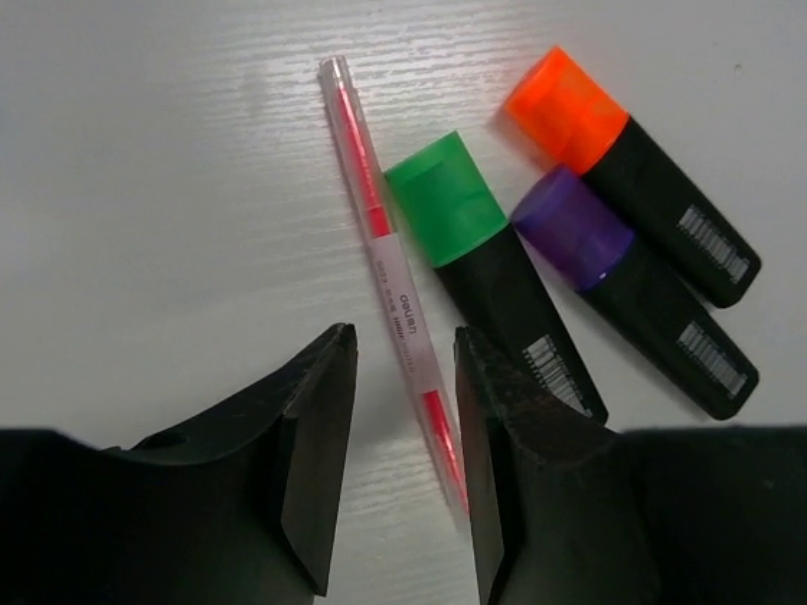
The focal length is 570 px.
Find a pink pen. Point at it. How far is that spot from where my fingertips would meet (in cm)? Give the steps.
Where the fingertips would meet: at (402, 336), depth ≈ 14.9 cm
Pink pen: at (345, 114), depth ≈ 16.7 cm
Forward = object depth − fingertip depth = 16.7 − 14.9 = 1.8 cm
Right of the fingertips ≈ -1.8 cm
Down from the fingertips ≈ -6.4 cm
Distance = √(forward² + right² + down²) = √(1.8² + (-1.8)² + (-6.4)²) = 6.9 cm
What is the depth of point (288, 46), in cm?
16.4
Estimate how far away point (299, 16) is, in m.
0.17
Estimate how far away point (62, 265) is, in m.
0.15
